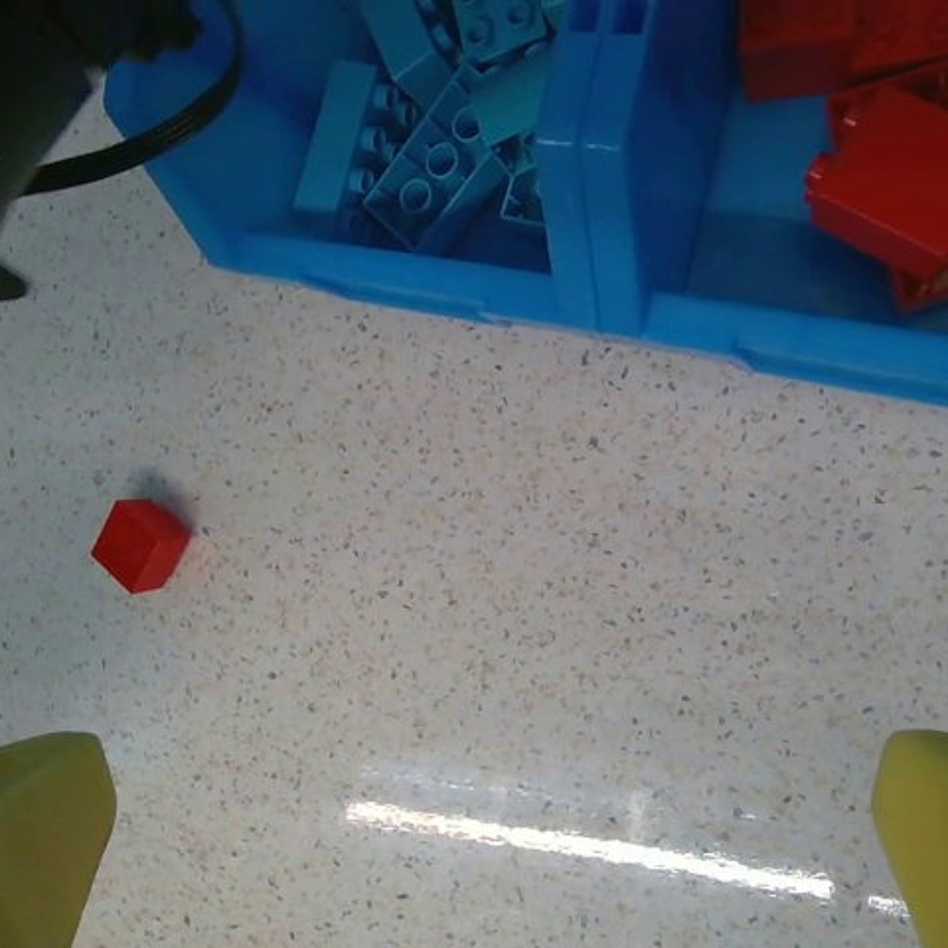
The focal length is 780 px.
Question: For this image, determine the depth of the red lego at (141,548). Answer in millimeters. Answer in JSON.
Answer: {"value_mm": 347}

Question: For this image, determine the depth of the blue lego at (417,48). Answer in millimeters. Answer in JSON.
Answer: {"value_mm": 277}

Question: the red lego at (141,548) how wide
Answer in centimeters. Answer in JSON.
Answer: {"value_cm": 4}

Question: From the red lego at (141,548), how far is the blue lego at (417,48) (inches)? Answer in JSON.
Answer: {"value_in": 9}

